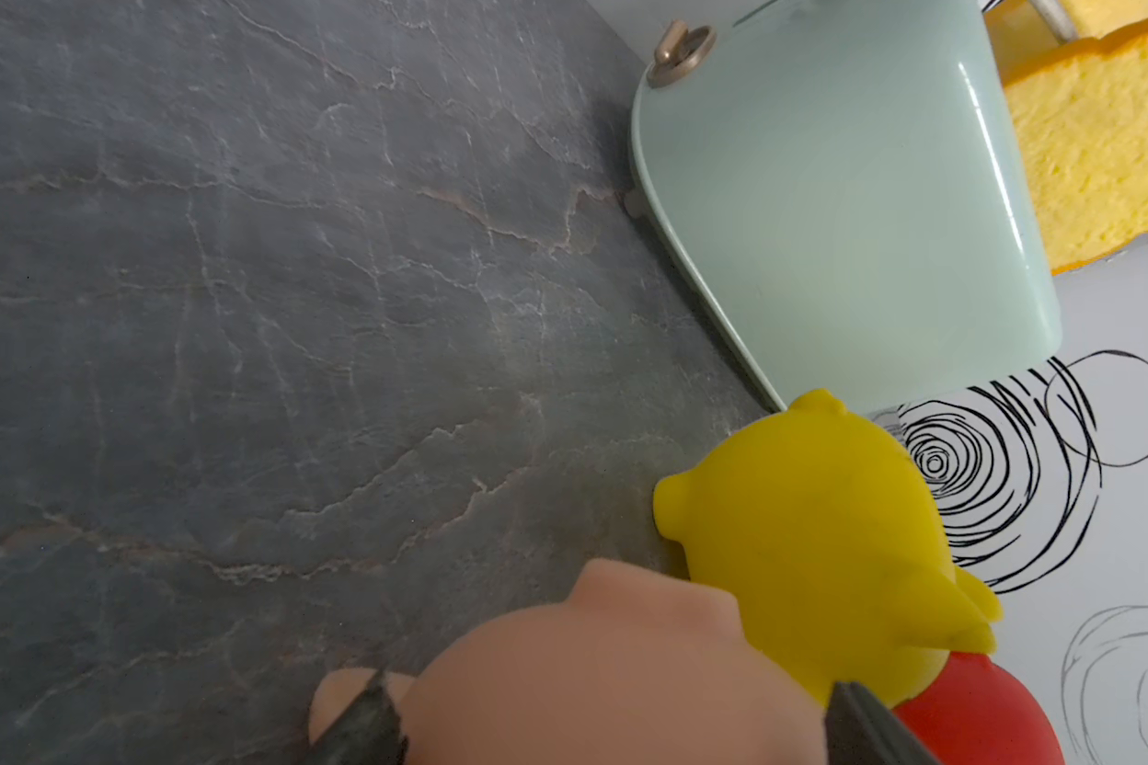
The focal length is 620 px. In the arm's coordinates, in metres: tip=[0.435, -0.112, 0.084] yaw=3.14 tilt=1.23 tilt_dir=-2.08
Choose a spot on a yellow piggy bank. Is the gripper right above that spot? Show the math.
Yellow piggy bank: pixel (801, 519)
Where the gripper would land: (592, 705)
Offset right in the picture ≈ 0.134 m
Offset up in the picture ≈ 0.056 m
Picture right, in the arm's axes = (cos(yaw), sin(yaw)) = (cos(3.14), sin(3.14)) = (-1.000, 0.002)
Picture up, in the arm's axes = (-sin(yaw), cos(yaw)) = (-0.002, -1.000)
Move = offset right × picture right + offset up × picture up = 0.134 × (-1.000, 0.002) + 0.056 × (-0.002, -1.000) = (-0.134, -0.056) m
New position = tip + move = (0.435, -0.112) + (-0.134, -0.056) = (0.301, -0.168) m
Distance to move = √((-0.134)² + (-0.056)²) = 0.145 m
Lined up (within 0.02 m)? 0.145 ≥ 0.02, so no
